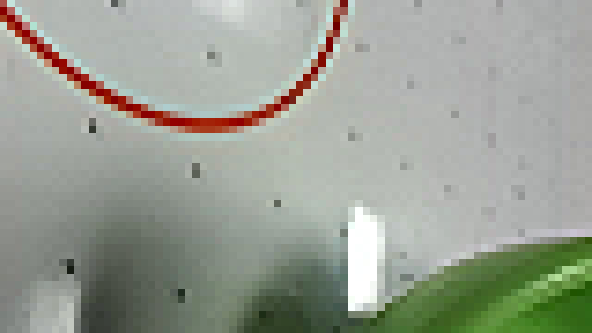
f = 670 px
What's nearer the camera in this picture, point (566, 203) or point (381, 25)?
point (381, 25)
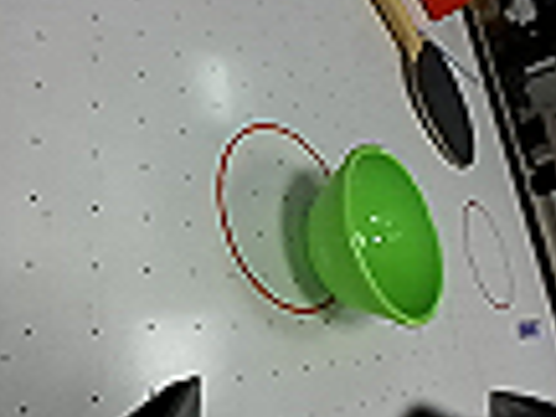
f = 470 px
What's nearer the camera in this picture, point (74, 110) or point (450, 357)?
point (74, 110)
